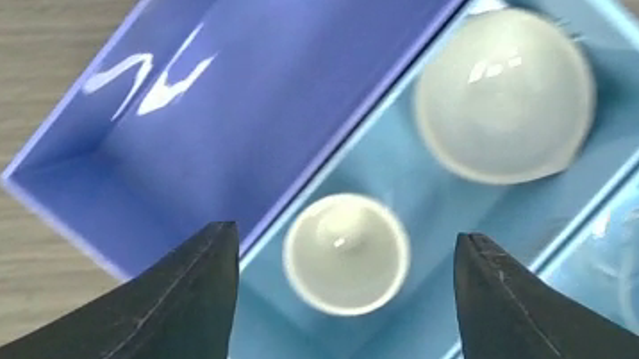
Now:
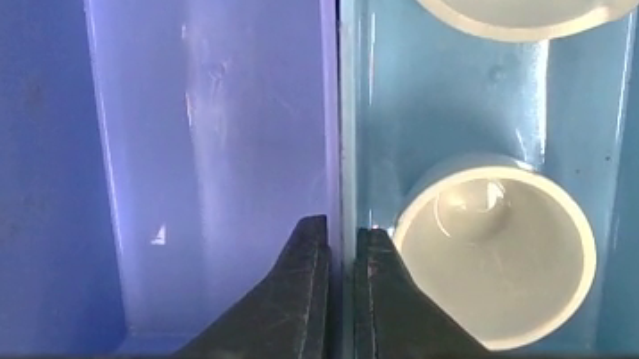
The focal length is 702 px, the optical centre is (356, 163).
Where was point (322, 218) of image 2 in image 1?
moved
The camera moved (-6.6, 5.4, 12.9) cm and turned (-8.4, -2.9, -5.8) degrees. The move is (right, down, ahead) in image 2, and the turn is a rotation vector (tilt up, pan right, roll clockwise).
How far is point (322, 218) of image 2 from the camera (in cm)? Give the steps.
Match in image 1: it moved, so can't triangulate
Estimated depth: about 14.1 cm
